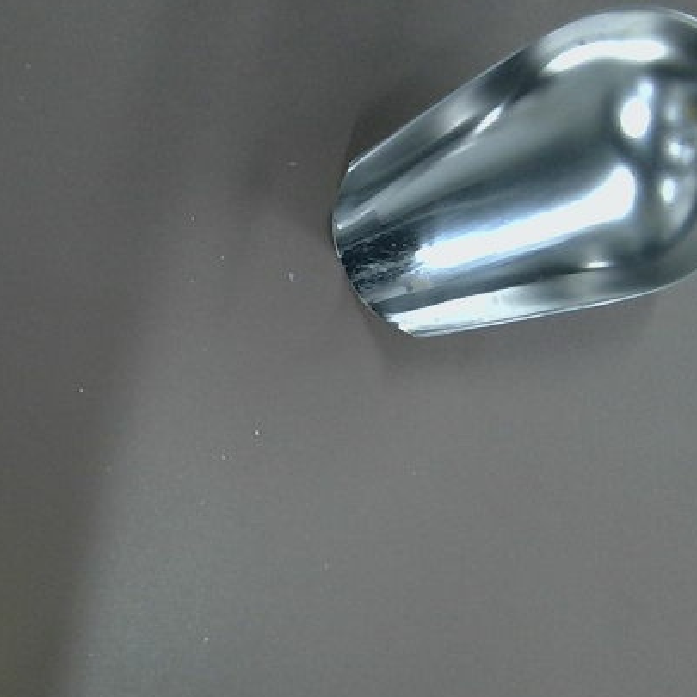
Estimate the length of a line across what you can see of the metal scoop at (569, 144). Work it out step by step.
Actual size ~ 9.7 cm
Edges: (518, 50), (651, 291)
Size in pixels = sqrt((651 - 518)**2 + (291 - 50)**2) = 275 px
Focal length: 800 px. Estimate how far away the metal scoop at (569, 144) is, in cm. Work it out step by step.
Depth = focal length * actual size / size in pixels = 800 * 9.7 / 275 = 28.2 cm
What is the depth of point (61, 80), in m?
0.295
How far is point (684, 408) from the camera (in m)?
0.314
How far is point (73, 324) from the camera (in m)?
0.304
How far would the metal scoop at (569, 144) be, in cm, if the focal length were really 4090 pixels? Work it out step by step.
Depth = focal length * actual size / size in pixels = 4090 * 9.7 / 275 = 144.3 cm
